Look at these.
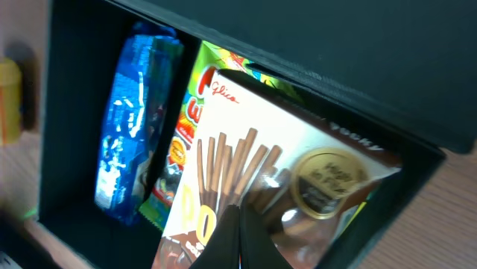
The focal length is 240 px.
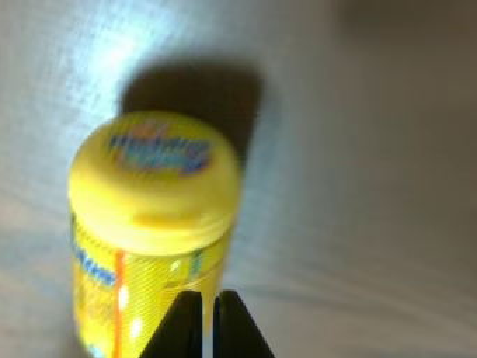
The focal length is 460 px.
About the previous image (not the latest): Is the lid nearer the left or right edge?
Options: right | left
right
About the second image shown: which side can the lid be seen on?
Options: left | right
left
